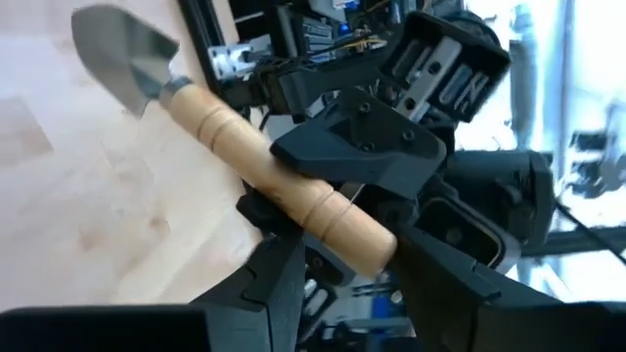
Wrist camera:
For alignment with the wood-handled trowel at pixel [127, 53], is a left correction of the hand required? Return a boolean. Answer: True
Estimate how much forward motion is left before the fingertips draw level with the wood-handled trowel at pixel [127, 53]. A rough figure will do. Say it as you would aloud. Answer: One inch.
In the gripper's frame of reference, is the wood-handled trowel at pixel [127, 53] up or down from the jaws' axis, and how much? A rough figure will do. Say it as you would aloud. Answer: Two inches up.
